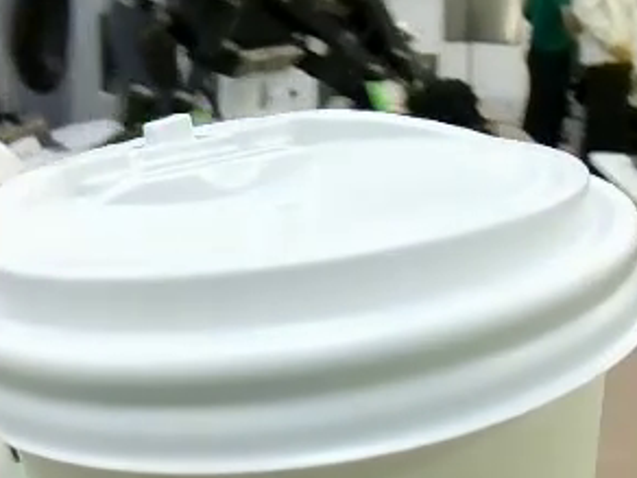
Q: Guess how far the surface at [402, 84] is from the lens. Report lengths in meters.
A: 0.405m
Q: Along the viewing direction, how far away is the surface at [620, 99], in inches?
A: 156.9in
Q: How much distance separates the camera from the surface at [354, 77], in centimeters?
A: 39.7cm
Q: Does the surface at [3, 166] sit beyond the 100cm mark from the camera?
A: no
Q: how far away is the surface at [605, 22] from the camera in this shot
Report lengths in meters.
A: 3.812m
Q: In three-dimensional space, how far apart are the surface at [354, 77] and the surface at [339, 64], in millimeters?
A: 10mm
